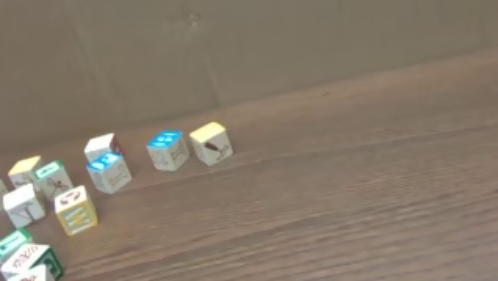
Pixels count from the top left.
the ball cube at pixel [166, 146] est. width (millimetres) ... 39
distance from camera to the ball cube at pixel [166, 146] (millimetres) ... 527
